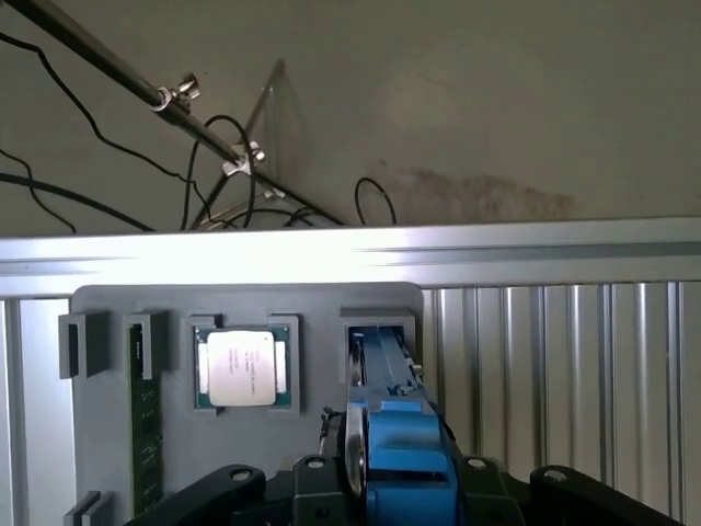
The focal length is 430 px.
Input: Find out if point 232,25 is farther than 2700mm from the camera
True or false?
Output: false
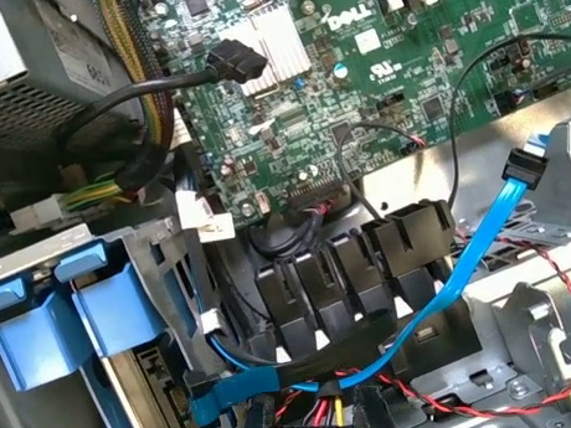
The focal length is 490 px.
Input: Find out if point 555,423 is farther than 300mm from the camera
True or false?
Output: false
